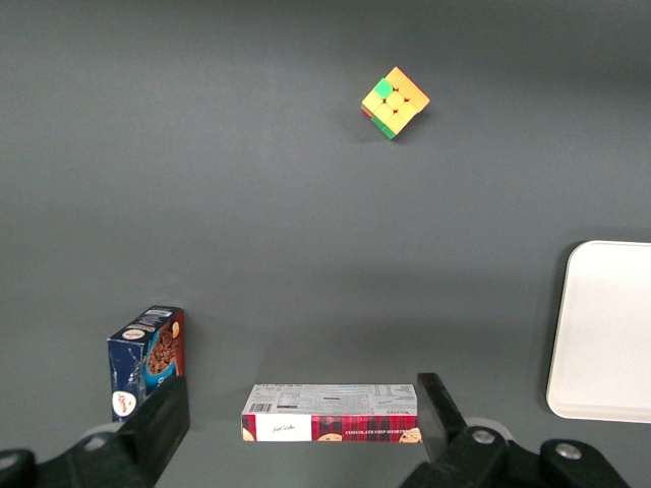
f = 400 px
### How far is the red cookie box at (331,414) located from the mat at (255,183) in centimetres?
32.0 centimetres

### Guess how far the red cookie box at (331,414) is from the lens. Answer in centimetres.
50.8 centimetres

### I want to know how far the mat at (255,183) is from the camera. Answer in centimetres.
53.4 centimetres

### please estimate depth for the surface at (264,204)
Answer in centimetres.
53.9 centimetres

### Roughly how far is the surface at (264,204) from the surface at (116,270) in the actual scene in centimetres?
23.5 centimetres

